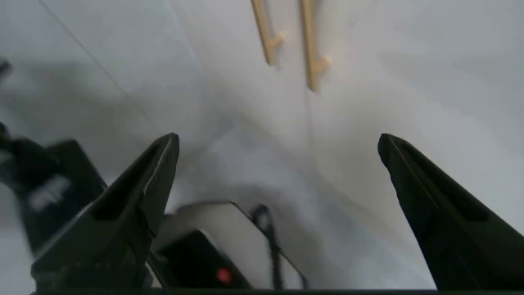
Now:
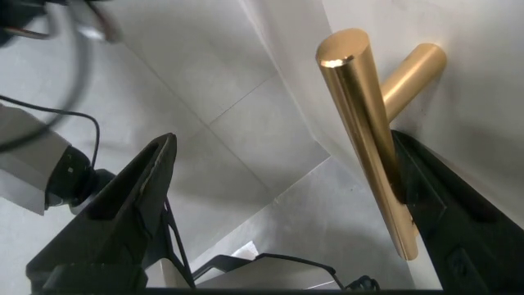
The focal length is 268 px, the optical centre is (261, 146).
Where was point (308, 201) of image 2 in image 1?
[219, 164]
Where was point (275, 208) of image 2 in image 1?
[191, 175]
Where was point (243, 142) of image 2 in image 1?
[163, 112]
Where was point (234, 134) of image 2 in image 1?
[155, 105]
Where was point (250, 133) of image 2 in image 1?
[169, 104]
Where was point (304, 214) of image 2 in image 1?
[217, 174]
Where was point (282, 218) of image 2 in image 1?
[199, 182]
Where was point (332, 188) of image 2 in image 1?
[238, 151]
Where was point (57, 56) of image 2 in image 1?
out of view
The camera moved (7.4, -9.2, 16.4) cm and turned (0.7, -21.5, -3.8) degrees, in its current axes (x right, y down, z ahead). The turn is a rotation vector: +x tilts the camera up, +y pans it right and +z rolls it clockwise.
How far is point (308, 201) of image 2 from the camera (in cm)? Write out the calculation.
Match in image 1: (219, 164)
Lens distortion: small
Corrected for the turn = (219, 164) rotated by (-0.7, 21.5, 3.8) degrees = (320, 168)
Shift in y = 168 - 201 = -33 px
Pixels from centre = 168 - 146 = 22 px
Depth = (focal length · move down - pixels from centre · move ahead) / shift = (268 · (-9.2) - 22 · 16.4) / (-33) = (-2465.6 - 360.8) / (-33) = -2826.4 / (-33) = 85.6 cm
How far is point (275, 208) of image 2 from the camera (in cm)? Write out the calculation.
Match in image 1: (191, 175)
Lens distortion: small
Corrected for the turn = (191, 175) rotated by (-0.7, 21.5, 3.8) degrees = (291, 176)
Shift in y = 176 - 208 = -32 px
Pixels from centre = 176 - 146 = 30 px
Depth = (focal length · move down - pixels from centre · move ahead) / shift = (268 · (-9.2) - 30 · 16.4) / (-32) = (-2465.6 - 492) / (-32) = -2957.6 / (-32) = 92.4 cm
